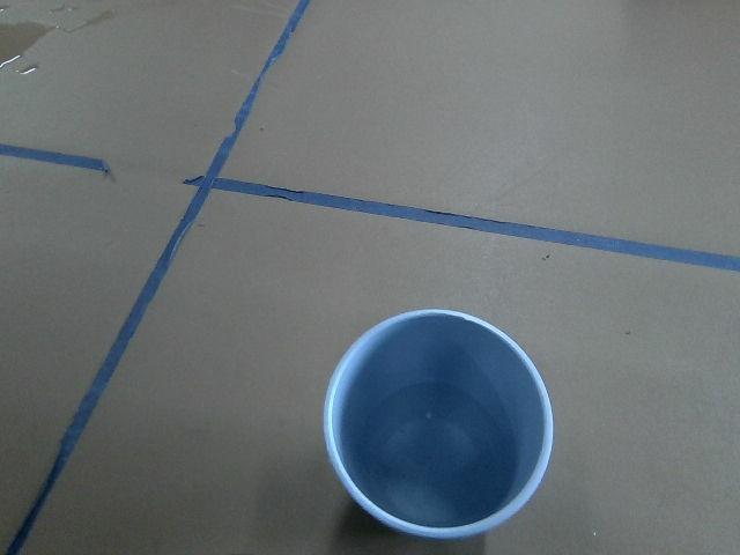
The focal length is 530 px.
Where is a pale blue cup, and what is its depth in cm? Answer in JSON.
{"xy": [437, 413], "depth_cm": 26.4}
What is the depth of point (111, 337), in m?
0.33
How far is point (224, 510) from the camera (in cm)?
26.8
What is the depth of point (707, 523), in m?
0.25
